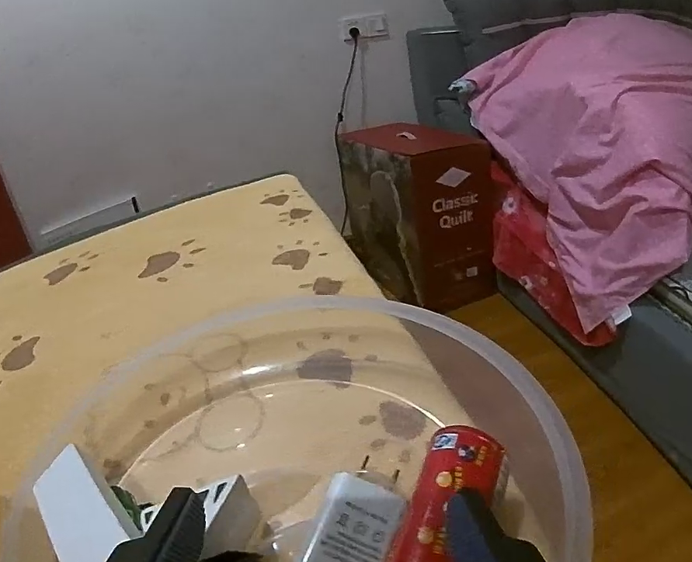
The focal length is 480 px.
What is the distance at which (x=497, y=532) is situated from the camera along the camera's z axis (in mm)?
86

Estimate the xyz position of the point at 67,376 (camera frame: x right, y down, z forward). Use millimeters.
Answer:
(-185, 57, 277)

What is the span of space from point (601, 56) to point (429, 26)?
752 millimetres

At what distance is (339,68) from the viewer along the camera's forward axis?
163.9 centimetres

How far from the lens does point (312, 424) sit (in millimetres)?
216

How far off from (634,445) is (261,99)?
61.28 inches

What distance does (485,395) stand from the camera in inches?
7.62

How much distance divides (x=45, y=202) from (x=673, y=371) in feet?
6.467

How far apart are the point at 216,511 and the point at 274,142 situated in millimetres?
1665

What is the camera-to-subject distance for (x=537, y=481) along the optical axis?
153 mm

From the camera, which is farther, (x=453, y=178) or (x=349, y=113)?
(x=349, y=113)

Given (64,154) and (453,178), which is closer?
(453,178)

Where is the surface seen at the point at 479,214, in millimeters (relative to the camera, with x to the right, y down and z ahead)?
(396, -207, 1396)

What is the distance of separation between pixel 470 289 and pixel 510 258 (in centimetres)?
17.7

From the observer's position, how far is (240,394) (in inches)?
9.42

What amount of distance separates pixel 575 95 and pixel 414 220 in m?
0.574

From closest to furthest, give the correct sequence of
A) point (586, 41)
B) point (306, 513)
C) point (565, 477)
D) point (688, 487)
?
point (565, 477)
point (306, 513)
point (688, 487)
point (586, 41)

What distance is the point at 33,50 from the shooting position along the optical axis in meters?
1.275

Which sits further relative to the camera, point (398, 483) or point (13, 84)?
point (13, 84)

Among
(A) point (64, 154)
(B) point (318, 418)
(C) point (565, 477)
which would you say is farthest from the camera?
(A) point (64, 154)

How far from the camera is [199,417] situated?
0.752 feet

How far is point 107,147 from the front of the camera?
151.9 centimetres

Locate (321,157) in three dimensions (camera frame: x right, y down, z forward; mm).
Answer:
(-86, -465, 1751)
